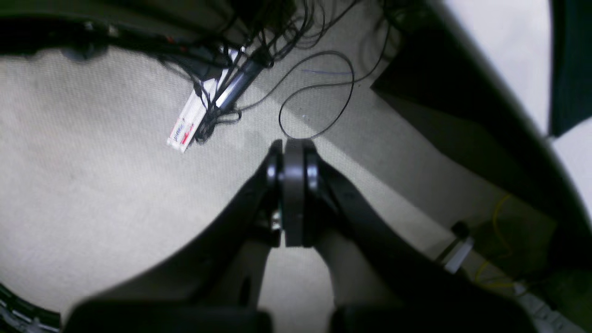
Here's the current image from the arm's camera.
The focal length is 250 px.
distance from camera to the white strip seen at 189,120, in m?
About 0.816 metres
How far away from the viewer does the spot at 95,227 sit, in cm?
About 97.6 centimetres
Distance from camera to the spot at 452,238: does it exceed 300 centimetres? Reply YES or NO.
NO
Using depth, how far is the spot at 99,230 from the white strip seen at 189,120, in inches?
About 24.0 inches
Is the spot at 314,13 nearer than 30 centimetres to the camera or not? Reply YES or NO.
NO
